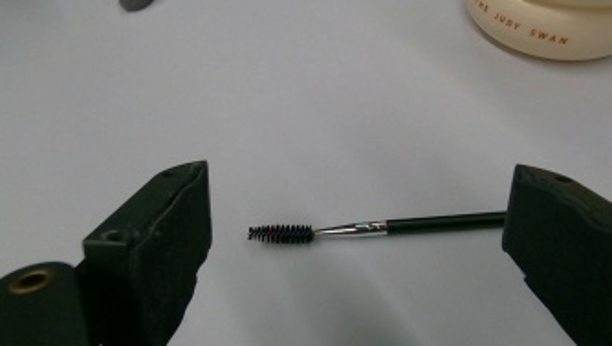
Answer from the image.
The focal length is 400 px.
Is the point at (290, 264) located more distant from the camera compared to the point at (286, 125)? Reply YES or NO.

NO

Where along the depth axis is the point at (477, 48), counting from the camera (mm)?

217mm

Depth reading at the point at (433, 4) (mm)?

244mm

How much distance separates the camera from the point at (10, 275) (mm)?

64mm

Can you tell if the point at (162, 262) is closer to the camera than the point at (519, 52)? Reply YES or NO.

YES

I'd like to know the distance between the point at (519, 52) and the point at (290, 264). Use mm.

169mm

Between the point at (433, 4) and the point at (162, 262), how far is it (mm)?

236mm

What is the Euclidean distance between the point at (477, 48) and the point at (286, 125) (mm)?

116mm

